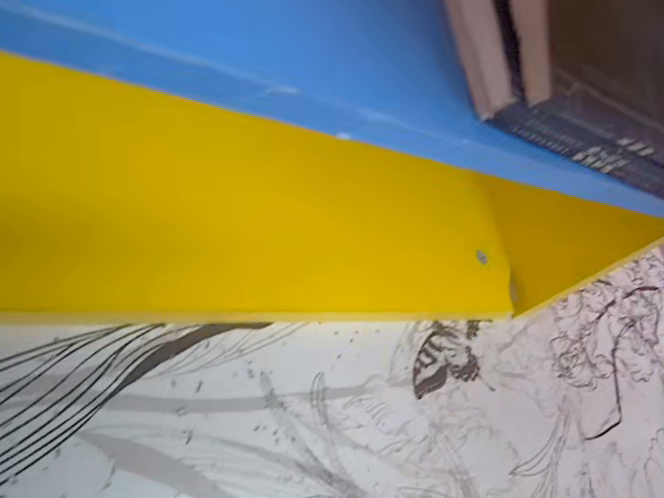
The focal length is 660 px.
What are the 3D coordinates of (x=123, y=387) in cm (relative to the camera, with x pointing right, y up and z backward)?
(-7.6, -5.0, -26.7)

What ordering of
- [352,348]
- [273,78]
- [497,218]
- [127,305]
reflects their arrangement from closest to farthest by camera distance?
[273,78], [127,305], [352,348], [497,218]

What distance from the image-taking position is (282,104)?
175 mm

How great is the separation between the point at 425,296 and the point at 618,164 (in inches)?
5.73

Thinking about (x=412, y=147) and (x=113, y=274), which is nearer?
(x=412, y=147)

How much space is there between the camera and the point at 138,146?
304 millimetres

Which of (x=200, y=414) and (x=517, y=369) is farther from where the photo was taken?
(x=517, y=369)

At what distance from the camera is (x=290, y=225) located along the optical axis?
336 mm

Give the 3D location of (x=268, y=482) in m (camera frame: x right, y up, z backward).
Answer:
(-0.025, -0.091, -0.281)

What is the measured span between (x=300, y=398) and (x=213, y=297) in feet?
0.191

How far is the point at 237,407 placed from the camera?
28.9 cm

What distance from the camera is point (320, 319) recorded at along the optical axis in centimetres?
33.0

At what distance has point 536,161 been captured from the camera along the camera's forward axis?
23.3 cm

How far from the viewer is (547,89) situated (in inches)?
8.00

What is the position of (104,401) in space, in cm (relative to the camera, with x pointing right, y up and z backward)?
(-8.0, -5.3, -26.1)

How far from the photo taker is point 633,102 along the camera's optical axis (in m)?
0.239

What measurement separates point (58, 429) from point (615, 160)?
0.223 m

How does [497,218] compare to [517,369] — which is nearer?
[517,369]

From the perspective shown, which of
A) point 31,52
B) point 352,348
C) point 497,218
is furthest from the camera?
point 497,218

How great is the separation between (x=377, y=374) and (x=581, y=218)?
162mm

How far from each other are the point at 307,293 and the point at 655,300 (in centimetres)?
40.4

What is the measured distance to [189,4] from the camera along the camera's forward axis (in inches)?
6.40

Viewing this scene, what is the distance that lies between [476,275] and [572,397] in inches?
4.46
